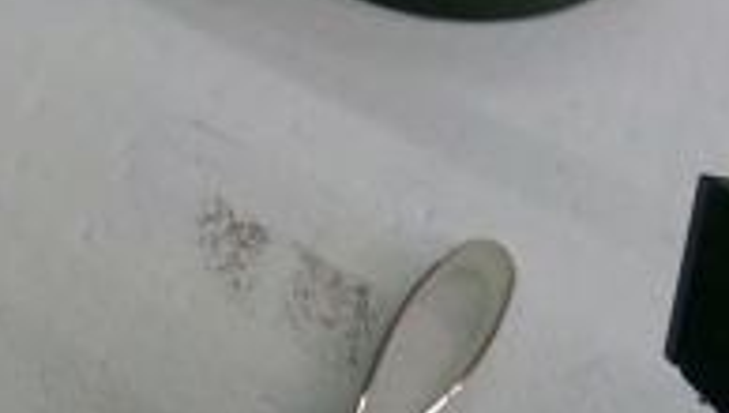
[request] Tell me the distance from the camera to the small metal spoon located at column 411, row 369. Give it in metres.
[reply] 0.199
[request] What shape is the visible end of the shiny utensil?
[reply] It is rounded, like an elongated oval.
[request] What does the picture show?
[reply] A metal utensil, partly in view, lies on a pale surface next to a scattering of dark specks, with dark objects at the top and right edges.
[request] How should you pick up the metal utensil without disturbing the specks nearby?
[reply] Grip it gently and lift straight up.
